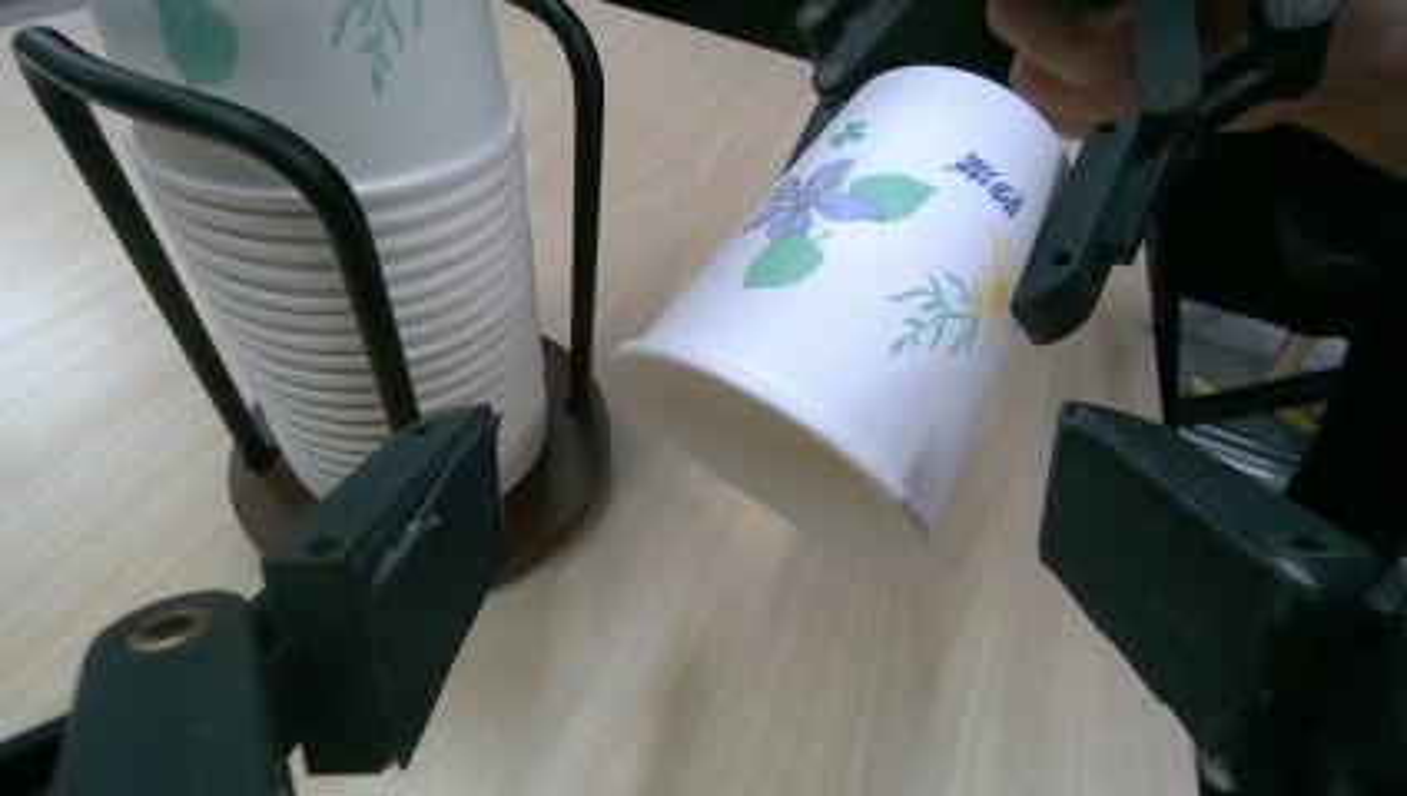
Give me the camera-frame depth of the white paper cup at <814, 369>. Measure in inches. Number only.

4.3

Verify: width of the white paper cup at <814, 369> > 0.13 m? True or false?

False

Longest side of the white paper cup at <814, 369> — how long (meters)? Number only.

0.090

